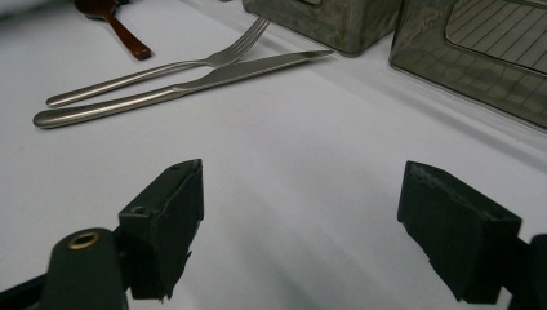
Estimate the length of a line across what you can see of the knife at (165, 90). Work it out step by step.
Physical size: about 23.0 cm
Opposite edges: (34, 123), (331, 50)
Size in pixels = sqrt((331 - 34)^2 + (123 - 50)^2) = 306 px
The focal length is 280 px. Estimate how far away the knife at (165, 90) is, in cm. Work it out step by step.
Depth = focal length * physical size / size in pixels = 280 * 23.0 / 306 = 21.0 cm
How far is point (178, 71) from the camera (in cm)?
23.6
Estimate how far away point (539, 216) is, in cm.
12.9
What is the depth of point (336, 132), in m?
0.175
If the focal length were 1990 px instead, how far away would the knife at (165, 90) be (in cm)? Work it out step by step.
Depth = focal length * physical size / size in pixels = 1990 * 23.0 / 306 = 149.6 cm
